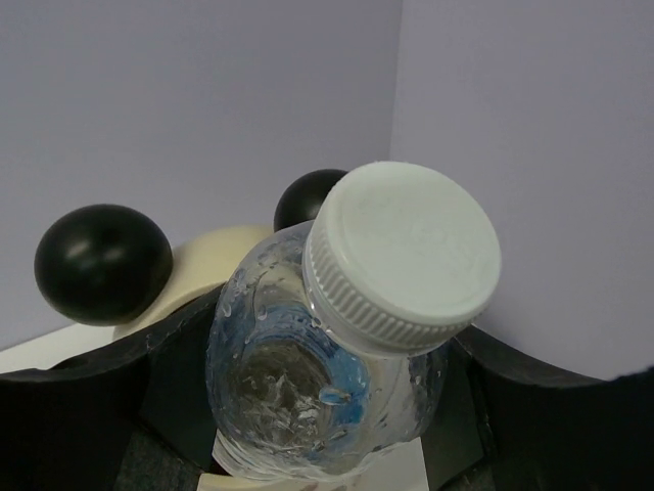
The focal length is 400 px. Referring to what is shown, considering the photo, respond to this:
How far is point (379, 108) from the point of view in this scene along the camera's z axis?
642 mm

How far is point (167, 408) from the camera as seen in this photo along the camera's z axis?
0.088 meters

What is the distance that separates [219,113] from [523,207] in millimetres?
406

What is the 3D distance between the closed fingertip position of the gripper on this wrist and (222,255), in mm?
127

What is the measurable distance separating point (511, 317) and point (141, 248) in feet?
1.706

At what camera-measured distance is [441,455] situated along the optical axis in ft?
0.309

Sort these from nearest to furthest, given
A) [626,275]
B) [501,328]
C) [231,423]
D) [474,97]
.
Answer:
[231,423]
[626,275]
[474,97]
[501,328]

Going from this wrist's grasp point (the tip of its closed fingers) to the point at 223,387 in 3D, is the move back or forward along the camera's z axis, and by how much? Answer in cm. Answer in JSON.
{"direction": "back", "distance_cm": 4.0}

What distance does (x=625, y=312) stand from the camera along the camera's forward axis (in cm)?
41.5

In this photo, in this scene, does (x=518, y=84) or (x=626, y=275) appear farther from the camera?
(x=518, y=84)

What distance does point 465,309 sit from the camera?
7.2cm

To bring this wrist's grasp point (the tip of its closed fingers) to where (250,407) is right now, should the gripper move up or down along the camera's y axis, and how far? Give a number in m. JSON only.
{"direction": "down", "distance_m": 0.025}

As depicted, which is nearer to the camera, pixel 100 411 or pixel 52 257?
pixel 100 411

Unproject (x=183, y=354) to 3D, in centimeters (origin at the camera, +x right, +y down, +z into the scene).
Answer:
(-3.7, 2.7, 9.6)

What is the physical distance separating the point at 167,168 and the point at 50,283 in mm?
353

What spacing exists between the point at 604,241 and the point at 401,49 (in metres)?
0.382

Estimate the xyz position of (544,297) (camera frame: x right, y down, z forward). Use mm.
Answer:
(267, 70, 512)

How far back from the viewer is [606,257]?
16.26 inches

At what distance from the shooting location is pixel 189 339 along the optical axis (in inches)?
3.93

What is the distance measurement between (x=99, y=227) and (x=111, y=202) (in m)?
0.355

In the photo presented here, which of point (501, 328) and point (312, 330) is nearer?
point (312, 330)

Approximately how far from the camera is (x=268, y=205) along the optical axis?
660 mm

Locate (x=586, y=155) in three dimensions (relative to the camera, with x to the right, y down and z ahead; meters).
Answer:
(0.249, -0.086, 0.395)

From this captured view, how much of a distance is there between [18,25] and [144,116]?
0.136 metres

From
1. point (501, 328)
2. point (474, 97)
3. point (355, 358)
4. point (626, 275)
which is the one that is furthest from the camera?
point (501, 328)

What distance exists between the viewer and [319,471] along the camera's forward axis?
0.107 m

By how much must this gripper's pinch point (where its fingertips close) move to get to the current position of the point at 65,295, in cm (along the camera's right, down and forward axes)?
(-14.2, 1.0, 6.7)
